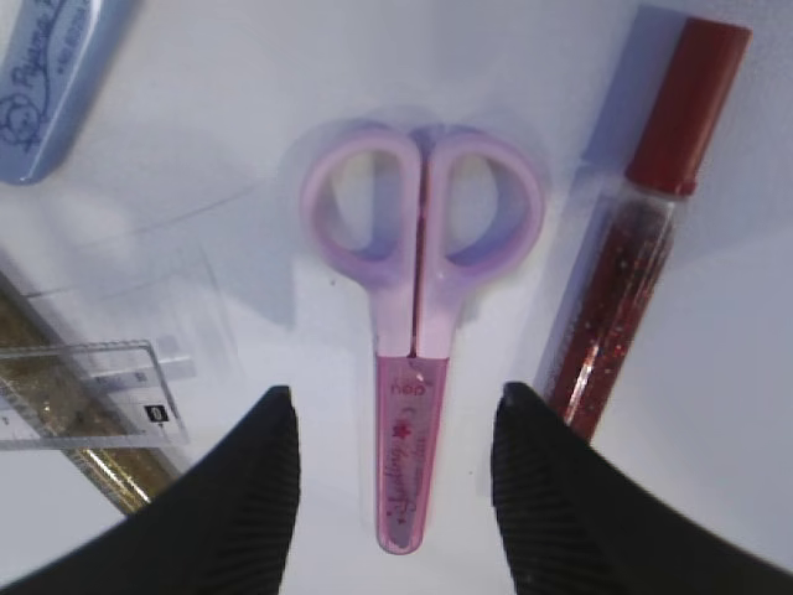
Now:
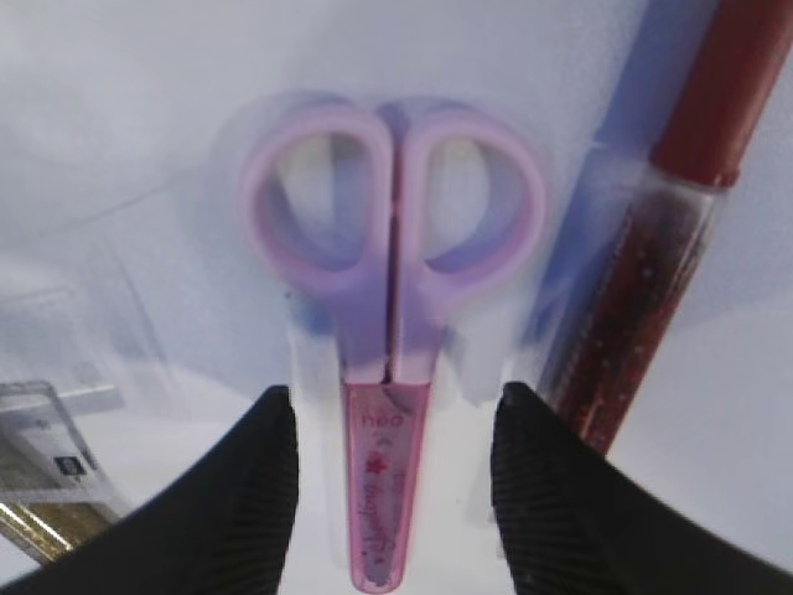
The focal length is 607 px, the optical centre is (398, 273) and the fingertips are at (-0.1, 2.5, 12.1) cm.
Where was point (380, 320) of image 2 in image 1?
[408, 303]
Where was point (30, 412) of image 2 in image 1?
[131, 365]
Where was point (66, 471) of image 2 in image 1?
[153, 418]
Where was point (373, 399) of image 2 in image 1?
[400, 371]
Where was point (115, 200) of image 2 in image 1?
[205, 202]
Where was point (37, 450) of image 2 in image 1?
[133, 398]
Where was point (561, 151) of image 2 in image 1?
[556, 169]
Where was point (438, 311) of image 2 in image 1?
[455, 297]
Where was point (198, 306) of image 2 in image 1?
[262, 290]
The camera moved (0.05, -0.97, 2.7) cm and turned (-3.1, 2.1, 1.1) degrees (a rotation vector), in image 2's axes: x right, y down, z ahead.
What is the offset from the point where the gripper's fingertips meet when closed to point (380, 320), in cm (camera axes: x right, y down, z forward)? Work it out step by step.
Match in image 1: (408, 303)
Lens distortion: small
With the camera's turn undone = (408, 303) rotated by (3.1, -2.1, -1.1) degrees = (386, 270)
Shift in y = 270 − 320 = -50 px
Pixels from centre = 270 − 273 = -3 px
Depth = (focal length × move down − pixels from centre × move ahead) ÷ shift = (607 × (-0.97) − (-3) × 2.7) ÷ (-50) = (-588.79 − (-8.1)) ÷ (-50) = -580.69 ÷ (-50) = 11.6 cm
Right of the camera = (x − centre x) × depth ÷ focal length = (380 − 398) × 11.6 ÷ 607 = -0.3 cm
Down from the camera = (y − centre y) × depth ÷ focal length = (320 − 273) × 11.6 ÷ 607 = 0.9 cm
From the fingertips = (right, down, depth) − fingertips = (-0.3, 0.9, 11.6) − (-0.1, 2.5, 12.1) = (-0.2, -1.6, -0.5) cm
Would the fingertips close on that exact spot? maybe
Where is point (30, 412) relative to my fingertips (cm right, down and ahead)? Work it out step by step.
Match in image 1: (131, 365)
Lens distortion: small
With the camera's turn undone = (131, 365) rotated by (3.1, -2.1, -1.1) degrees = (108, 338)
Shift in x = 108 − 30 = 78 px
Pixels from centre = 108 − 398 = -290 px
Depth = (focal length × move right − pixels from centre × move ahead) ÷ shift = (607 × 0.05 − (-290) × 2.7) ÷ 78 = (30.35 − (-783)) ÷ 78 = 813.35 ÷ 78 = 10.4 cm
Right of the camera = (x − centre x) × depth ÷ focal length = (30 − 398) × 10.4 ÷ 607 = -6.3 cm
Down from the camera = (y − centre y) × depth ÷ focal length = (412 − 273) × 10.4 ÷ 607 = 2.4 cm
From the fingertips = (right, down, depth) − fingertips = (-6.3, 2.4, 10.4) − (-0.1, 2.5, 12.1) = (-6.2, -0.1, -1.7) cm
Would the fingertips close on that exact spot? no
